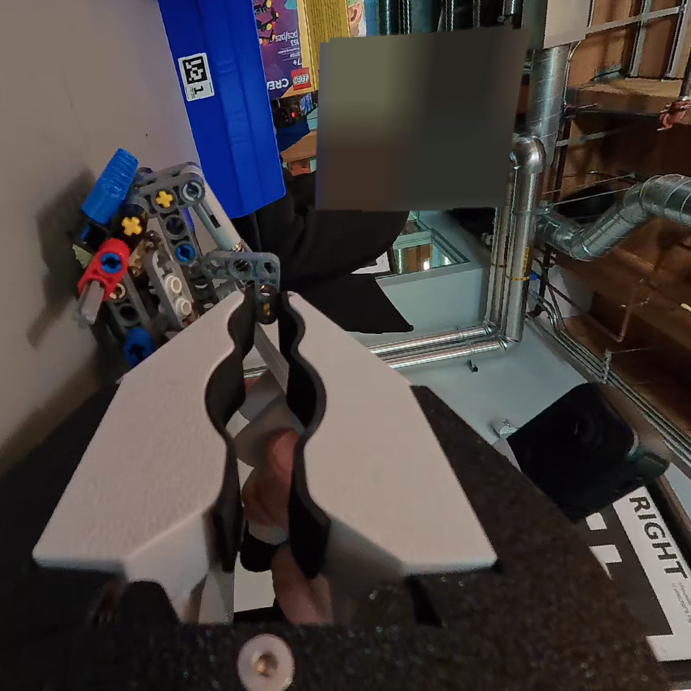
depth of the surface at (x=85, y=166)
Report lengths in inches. The depth is 5.7 in.
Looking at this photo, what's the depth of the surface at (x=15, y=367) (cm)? It's 9.0 cm away.
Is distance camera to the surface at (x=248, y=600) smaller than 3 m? yes
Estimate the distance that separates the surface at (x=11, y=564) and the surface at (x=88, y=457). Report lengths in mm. I get 20 mm.
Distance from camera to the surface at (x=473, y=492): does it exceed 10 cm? no
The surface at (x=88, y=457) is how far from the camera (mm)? It's about 73 mm away.
